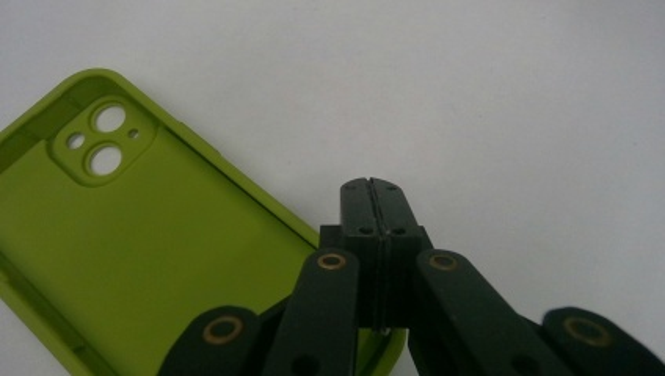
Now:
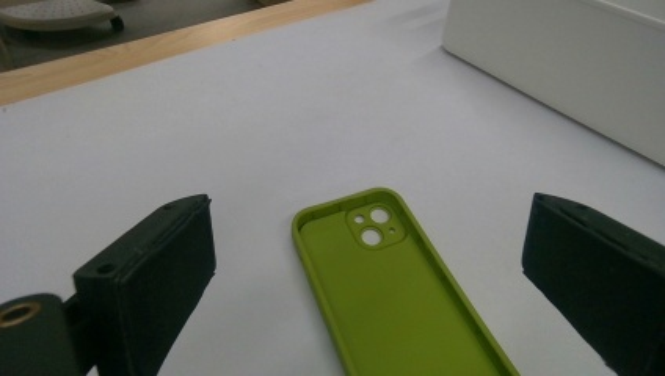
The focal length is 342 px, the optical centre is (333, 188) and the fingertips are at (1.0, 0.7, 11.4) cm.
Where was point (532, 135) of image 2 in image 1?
out of view
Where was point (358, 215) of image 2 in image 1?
[74, 134]
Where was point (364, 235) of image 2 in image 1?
[95, 162]
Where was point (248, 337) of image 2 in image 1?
out of view
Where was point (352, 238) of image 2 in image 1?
[68, 179]
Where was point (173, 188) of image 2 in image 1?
out of view
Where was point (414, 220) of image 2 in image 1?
[153, 105]
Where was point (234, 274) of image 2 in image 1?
out of view
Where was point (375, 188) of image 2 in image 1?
[72, 77]
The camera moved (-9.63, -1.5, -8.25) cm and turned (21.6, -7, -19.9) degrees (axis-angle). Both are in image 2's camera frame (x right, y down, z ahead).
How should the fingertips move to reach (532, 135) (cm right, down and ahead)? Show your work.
Same point in image 1: out of view, so can't triangulate
Estimated depth ~ 29.3 cm
Right of the camera ~ 17.3 cm
Down from the camera ~ -4.6 cm
Offset = (right, down, depth) - fingertips = (17.3, -4.6, 29.3) - (1.0, 0.7, 11.4) = (16.3, -5.3, 17.9) cm
Would the fingertips close on that exact spot? no
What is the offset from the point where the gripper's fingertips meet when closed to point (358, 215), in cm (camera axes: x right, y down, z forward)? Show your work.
Same point in image 1: (74, 134)
Lens distortion: small
Corrected for the turn = (74, 134) rotated by (-21.6, 7, 19.9) degrees = (149, 191)
Shift in x = 149 - 358 = -209 px
Pixels from centre = 149 - 333 = -184 px
Depth = (focal length * move right - pixels from centre * move ahead) / shift = (342 * (-9.63) - (-184) * (-8.25)) / (-209) = (-3293.46 - 1518) / (-209) = -4811.46 / (-209) = 23.0 cm
Right of the camera = (x - centre x) * depth / focal length = (358 - 333) * 23.0 / 342 = 1.7 cm
Down from the camera = (y - centre y) * depth / focal length = (215 - 188) * 23.0 / 342 = 1.8 cm
Offset = (right, down, depth) - fingertips = (1.7, 1.8, 23.0) - (1.0, 0.7, 11.4) = (0.7, 1.1, 11.6) cm
Would the fingertips close on that exact spot? no
